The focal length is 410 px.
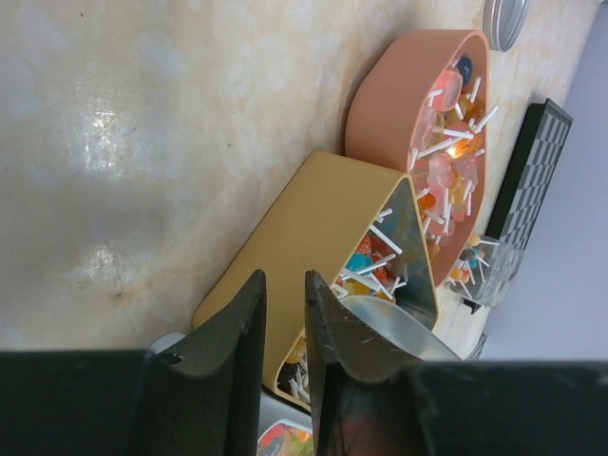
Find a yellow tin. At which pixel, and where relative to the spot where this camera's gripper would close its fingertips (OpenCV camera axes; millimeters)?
[333, 218], offset (20, -23, 34)

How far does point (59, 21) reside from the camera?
0.105 m

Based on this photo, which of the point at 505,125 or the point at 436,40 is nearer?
the point at 436,40

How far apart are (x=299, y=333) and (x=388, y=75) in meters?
0.138

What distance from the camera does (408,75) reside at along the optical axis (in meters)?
0.206

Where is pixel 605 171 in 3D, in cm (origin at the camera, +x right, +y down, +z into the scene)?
(56.8, -10.6, 79.2)

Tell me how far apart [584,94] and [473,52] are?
71.8 centimetres

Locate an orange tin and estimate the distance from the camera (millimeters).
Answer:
[394, 105], 203 millimeters

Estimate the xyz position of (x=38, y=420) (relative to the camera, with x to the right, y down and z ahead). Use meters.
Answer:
(-0.020, 0.014, 0.029)

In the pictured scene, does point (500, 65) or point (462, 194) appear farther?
point (500, 65)

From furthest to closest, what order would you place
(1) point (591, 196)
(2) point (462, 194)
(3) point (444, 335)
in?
1. (1) point (591, 196)
2. (3) point (444, 335)
3. (2) point (462, 194)

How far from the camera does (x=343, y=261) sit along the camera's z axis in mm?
169

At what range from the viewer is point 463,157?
267 millimetres

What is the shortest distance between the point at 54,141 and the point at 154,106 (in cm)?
3.4

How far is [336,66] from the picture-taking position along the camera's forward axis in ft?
0.677

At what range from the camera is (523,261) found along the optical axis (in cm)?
89.5

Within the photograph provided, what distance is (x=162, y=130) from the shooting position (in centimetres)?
14.1

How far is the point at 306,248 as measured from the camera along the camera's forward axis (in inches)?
7.03

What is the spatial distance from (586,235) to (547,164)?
211mm
